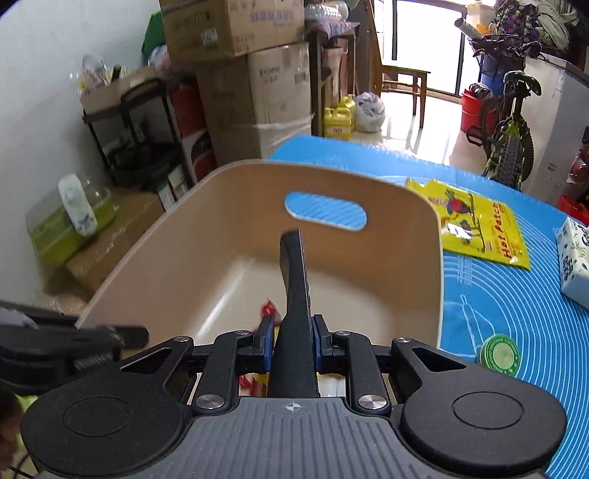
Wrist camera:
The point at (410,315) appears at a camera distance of 20.1 centimetres.
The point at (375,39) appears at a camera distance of 134.7 centimetres.
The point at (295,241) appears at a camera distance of 16.8 centimetres.
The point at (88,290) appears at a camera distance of 70.4 centimetres.
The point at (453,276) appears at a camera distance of 28.9 centimetres.
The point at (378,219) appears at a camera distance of 23.9 centimetres.
